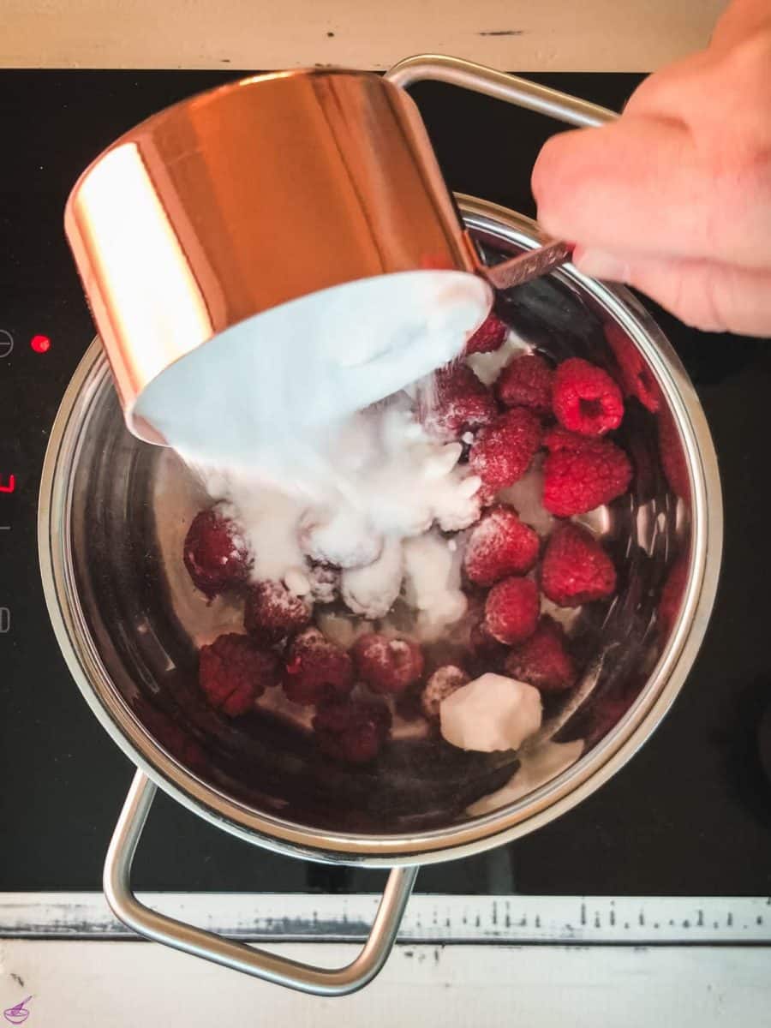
Along whichever side is longest, how long is the saucepan handle seen at (240,950)?
Options: 8.4 centimeters | 4.5 centimeters | 2.4 centimeters
Answer: 8.4 centimeters
